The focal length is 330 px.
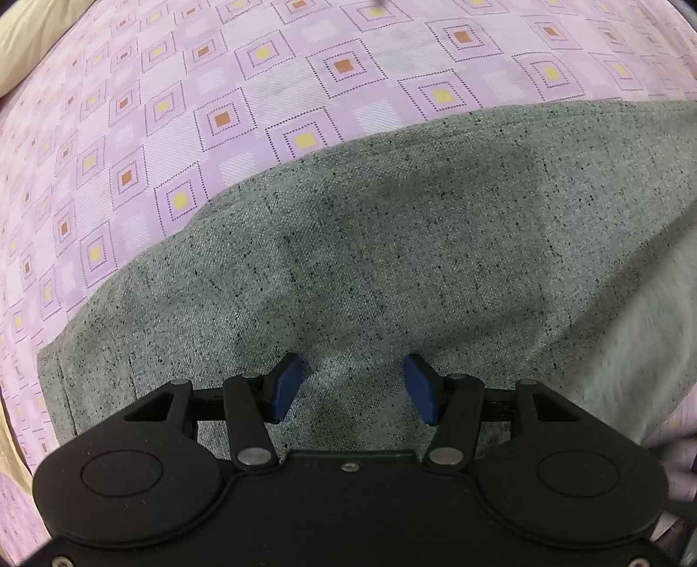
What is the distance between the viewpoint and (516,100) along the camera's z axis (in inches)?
5.90

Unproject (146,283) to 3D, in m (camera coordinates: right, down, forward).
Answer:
(-0.109, -0.003, 0.148)

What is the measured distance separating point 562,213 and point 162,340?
0.702ft

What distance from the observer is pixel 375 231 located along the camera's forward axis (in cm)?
14.0

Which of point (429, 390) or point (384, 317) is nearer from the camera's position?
point (429, 390)

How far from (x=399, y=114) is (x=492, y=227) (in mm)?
80

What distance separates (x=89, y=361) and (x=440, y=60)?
29.2 centimetres

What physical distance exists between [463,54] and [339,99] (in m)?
0.09

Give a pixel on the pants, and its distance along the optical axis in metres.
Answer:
(392, 271), 0.139 metres

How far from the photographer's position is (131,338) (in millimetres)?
152

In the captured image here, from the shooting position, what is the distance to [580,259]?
130 millimetres

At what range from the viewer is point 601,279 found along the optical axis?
12.8 centimetres

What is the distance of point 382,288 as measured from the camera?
0.456ft

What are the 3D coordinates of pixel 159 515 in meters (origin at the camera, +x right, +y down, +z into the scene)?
(-0.034, 0.040, 0.039)

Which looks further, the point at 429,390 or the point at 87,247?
the point at 87,247

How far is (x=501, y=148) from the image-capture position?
0.442 ft

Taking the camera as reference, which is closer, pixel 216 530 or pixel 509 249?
pixel 216 530

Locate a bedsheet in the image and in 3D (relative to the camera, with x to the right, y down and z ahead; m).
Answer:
(304, 78), at (-0.028, -0.127, 0.165)

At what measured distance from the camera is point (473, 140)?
0.447 feet
